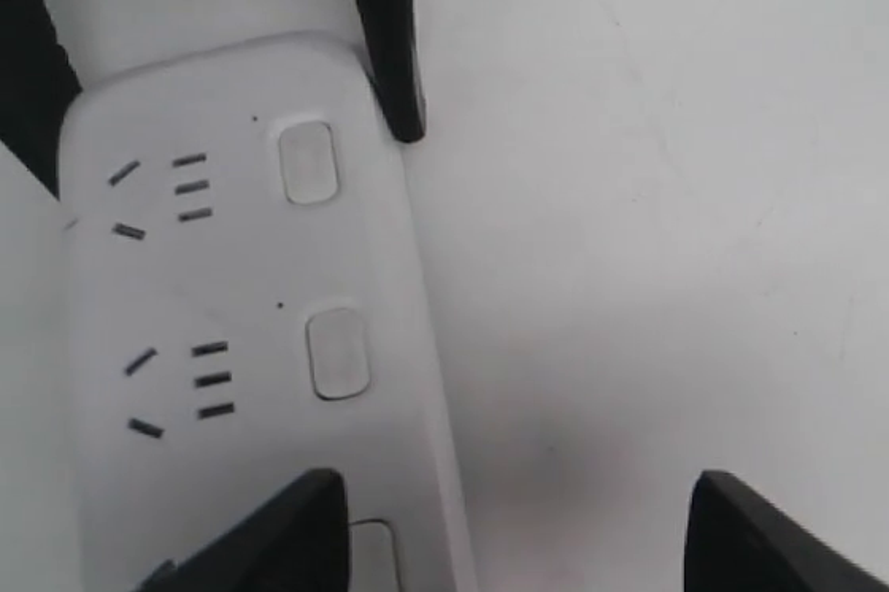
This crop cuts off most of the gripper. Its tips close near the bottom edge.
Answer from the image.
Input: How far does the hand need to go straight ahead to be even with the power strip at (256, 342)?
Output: I'd say 4.7cm.
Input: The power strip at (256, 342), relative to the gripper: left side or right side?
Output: Should be left.
